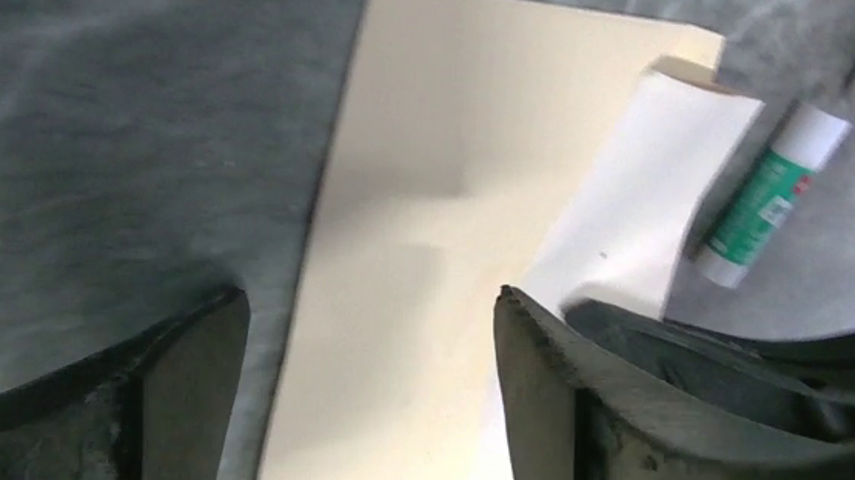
In this picture, the glue stick near (808, 140) is left of the gripper or right?
[A] right
[B] left
Answer: [A] right
Is the gripper pointing at the pale sheet near (490, 79) tightly enough, meaning within 0.8 inches?
[A] No
[B] Yes
Answer: [A] No
how far forward along the approach axis is the glue stick near (808, 140) relative to the finger tips
[A] 4.1 inches
[B] 8.2 inches
Answer: [A] 4.1 inches
